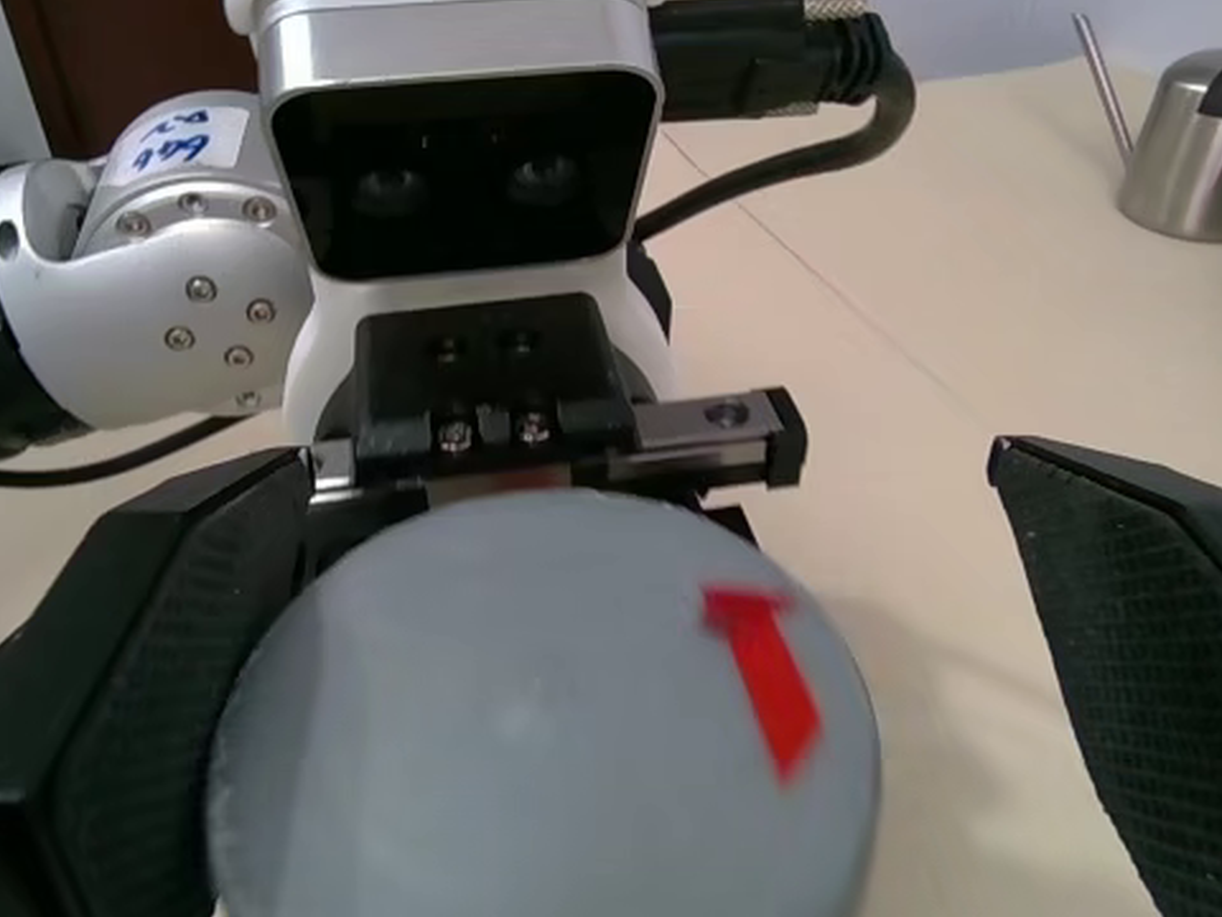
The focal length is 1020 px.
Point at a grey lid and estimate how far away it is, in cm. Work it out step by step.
Location: (497, 788)
Edge pixels: (217, 747), (877, 747)
Size in the image = 877 − 217 = 660 px
Actual size ≈ 4.7 cm
Depth = focal length × actual size ÷ size in the image = 1020 × 4.7 ÷ 660 = 7.3 cm
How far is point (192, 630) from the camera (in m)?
0.071
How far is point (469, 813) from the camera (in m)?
0.066
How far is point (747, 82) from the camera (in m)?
0.137
